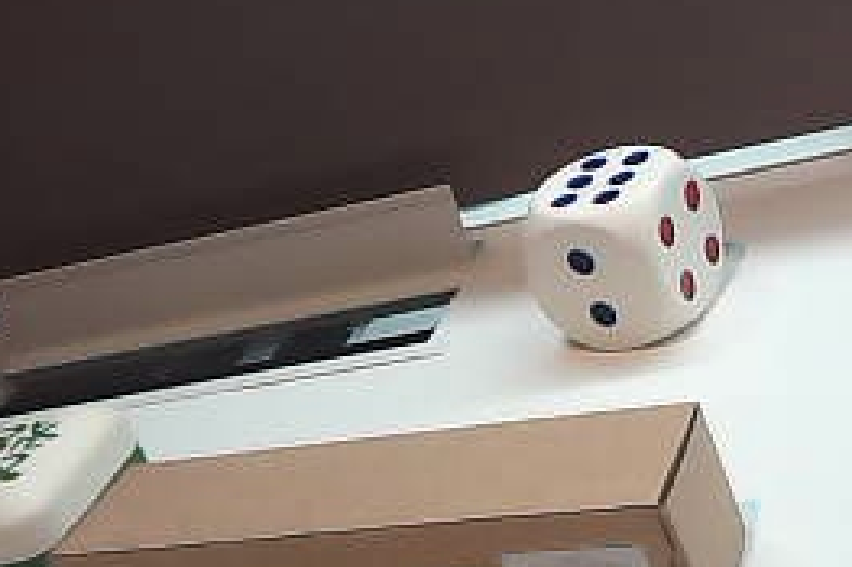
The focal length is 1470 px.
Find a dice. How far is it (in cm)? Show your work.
Location: (623, 225)
Edge pixels: (625, 147), (625, 348)
Size in the image = 348 - 147 = 201 px
Physical size ~ 10.6 cm
Depth = focal length * physical size / size in the image = 1470 * 10.6 / 201 = 77.5 cm
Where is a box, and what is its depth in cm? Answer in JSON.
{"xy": [552, 532], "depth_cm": 54.8}
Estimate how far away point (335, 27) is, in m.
0.892
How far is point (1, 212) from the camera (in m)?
1.020
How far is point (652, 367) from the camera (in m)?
0.742
